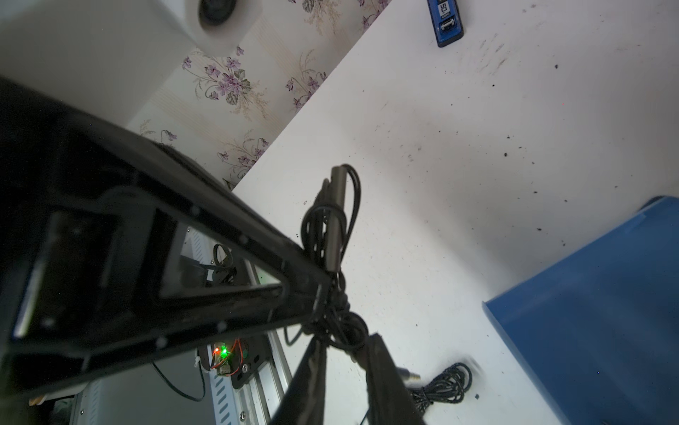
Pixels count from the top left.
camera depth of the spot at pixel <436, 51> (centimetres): 36.9
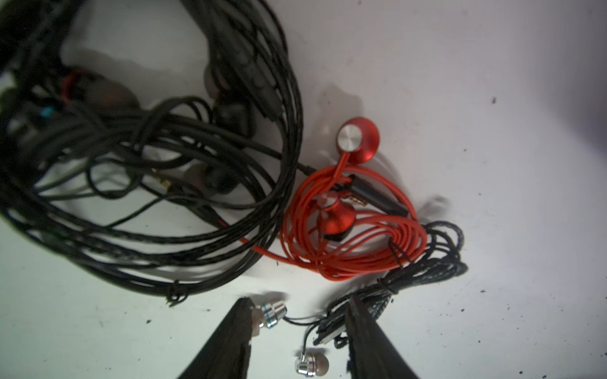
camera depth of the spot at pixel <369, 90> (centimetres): 7.7
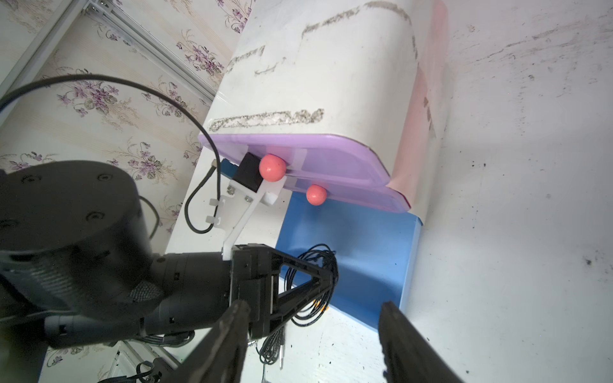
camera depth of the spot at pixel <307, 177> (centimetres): 21.7
